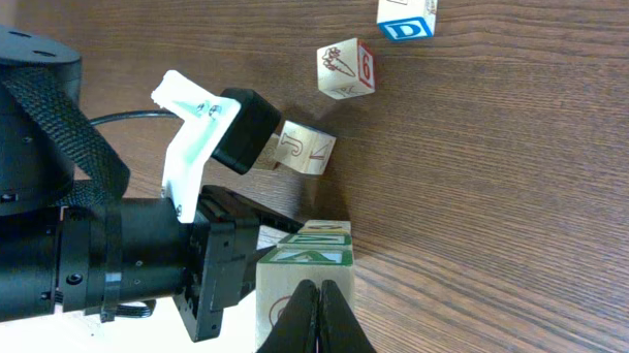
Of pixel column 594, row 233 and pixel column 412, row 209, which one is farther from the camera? pixel column 412, row 209
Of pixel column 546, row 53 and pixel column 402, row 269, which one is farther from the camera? pixel column 402, row 269
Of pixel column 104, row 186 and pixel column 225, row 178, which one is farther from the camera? pixel column 225, row 178
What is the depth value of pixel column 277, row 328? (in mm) 66 millimeters
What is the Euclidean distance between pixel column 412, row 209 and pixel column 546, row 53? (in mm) 119 millimeters
